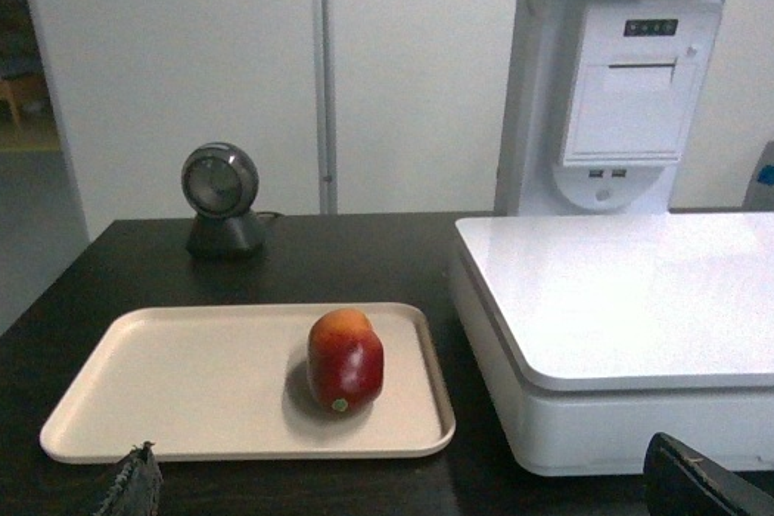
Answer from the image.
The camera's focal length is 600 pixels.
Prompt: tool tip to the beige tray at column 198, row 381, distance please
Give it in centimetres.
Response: 42.0 centimetres

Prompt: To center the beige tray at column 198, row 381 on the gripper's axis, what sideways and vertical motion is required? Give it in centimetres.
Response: left by 13.0 centimetres, down by 21.5 centimetres

